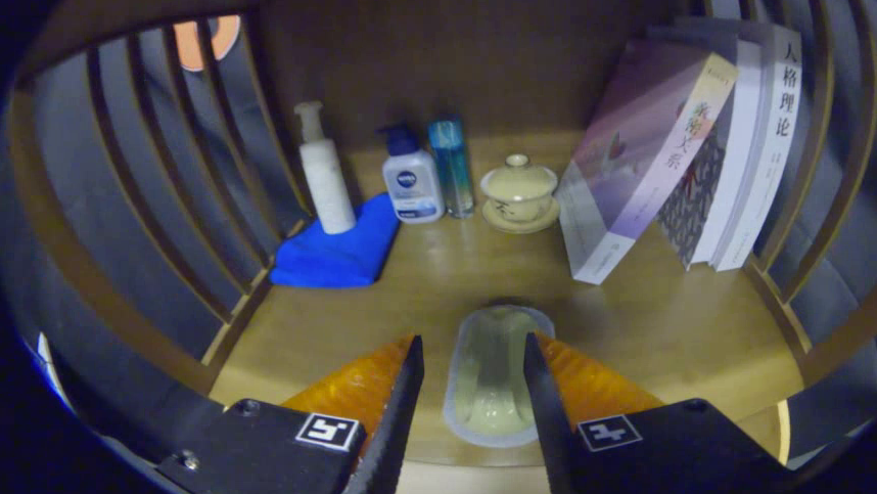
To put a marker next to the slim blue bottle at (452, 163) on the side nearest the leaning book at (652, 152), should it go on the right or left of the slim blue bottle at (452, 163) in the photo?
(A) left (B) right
(B)
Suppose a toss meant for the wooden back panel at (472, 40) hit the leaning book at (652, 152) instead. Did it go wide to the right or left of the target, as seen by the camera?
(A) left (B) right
(B)
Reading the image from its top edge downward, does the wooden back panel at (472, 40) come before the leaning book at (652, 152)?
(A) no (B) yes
(B)
